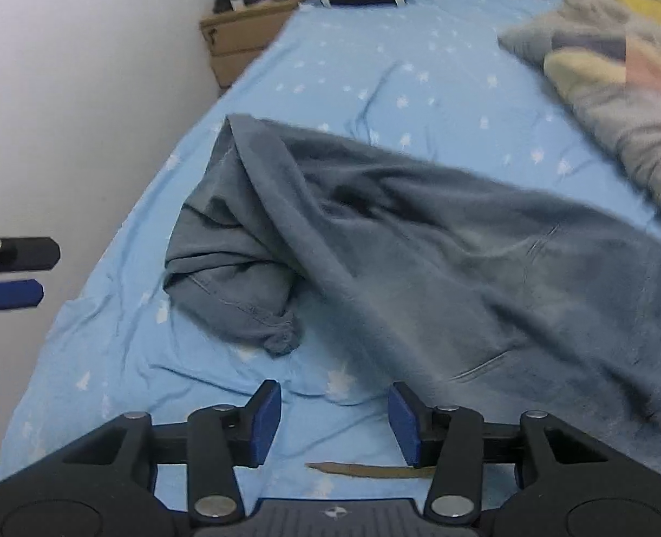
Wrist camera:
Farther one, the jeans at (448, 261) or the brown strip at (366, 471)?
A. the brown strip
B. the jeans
B. the jeans
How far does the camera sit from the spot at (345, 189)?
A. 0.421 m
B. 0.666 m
A. 0.421 m
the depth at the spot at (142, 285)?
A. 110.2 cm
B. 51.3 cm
B. 51.3 cm
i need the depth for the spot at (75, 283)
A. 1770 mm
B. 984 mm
B. 984 mm
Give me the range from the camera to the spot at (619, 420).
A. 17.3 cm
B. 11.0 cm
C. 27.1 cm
C. 27.1 cm
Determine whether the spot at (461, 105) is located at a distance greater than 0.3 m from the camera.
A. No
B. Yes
B. Yes
